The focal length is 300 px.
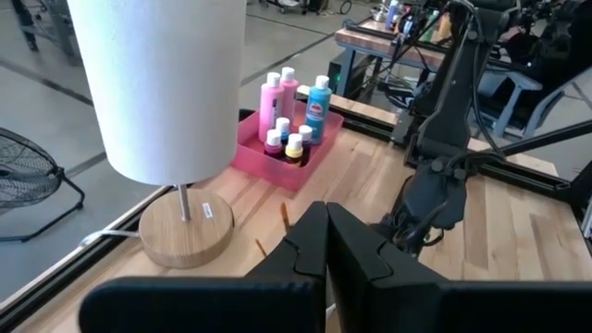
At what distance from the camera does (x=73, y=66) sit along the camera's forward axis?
2961mm

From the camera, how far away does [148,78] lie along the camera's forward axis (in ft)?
0.858

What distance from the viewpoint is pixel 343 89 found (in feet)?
6.654

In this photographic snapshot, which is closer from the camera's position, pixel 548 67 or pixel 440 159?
pixel 440 159

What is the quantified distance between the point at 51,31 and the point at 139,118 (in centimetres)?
399.6

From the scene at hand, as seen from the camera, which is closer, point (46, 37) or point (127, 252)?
point (127, 252)

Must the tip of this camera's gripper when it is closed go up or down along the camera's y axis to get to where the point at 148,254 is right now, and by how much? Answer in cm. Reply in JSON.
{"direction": "down", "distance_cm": 10.7}

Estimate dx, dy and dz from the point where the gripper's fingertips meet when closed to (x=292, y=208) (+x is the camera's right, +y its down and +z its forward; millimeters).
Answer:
(-20, 56, 456)

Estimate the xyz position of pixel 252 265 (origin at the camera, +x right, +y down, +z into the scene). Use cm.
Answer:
(-6.9, 14.9, 45.9)

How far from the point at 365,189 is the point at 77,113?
2558mm

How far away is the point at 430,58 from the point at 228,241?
154.9cm

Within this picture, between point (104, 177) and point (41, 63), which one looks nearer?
point (104, 177)

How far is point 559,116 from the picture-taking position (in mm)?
3156

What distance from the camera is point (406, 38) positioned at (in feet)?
5.493

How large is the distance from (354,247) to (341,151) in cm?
67.8

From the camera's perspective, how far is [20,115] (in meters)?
2.199

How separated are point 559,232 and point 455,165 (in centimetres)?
44.3

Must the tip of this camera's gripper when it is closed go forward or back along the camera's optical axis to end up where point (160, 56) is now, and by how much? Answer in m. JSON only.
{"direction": "forward", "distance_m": 0.144}

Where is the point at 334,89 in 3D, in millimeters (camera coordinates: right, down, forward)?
(267, -581, 2187)

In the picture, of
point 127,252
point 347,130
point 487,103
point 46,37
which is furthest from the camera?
point 46,37

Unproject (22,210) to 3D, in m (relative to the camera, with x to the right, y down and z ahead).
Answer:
(-1.415, 0.214, 1.524)

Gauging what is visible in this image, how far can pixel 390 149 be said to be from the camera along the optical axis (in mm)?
775

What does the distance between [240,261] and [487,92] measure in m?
2.085

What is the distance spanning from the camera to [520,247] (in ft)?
1.824

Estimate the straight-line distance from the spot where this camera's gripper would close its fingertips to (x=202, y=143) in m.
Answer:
0.244

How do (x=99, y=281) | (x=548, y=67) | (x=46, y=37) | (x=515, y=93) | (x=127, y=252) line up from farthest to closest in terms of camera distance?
(x=46, y=37)
(x=515, y=93)
(x=548, y=67)
(x=127, y=252)
(x=99, y=281)

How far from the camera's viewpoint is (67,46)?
3009mm
